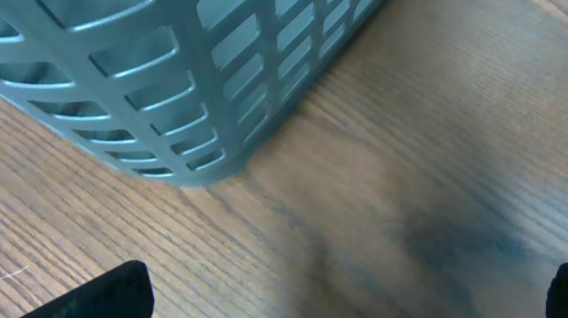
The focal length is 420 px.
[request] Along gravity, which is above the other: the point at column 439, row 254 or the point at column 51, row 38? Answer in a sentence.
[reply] It's the point at column 51, row 38.
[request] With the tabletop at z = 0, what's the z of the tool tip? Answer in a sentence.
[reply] The tips are 135 millimetres up.
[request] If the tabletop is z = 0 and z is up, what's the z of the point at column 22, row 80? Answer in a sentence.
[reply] It's 126 millimetres up.
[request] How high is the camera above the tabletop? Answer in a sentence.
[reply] The camera is at 235 millimetres.
